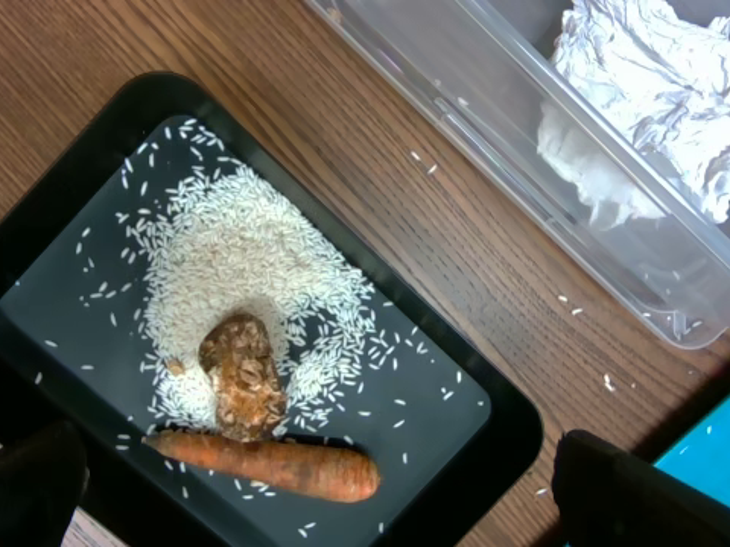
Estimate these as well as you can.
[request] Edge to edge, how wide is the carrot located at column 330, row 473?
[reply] Around 2.1 centimetres, I'd say.
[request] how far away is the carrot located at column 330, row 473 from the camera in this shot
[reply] Estimated at 25.7 centimetres.
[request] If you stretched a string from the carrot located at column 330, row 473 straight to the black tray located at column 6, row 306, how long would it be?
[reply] Close to 19.3 centimetres.
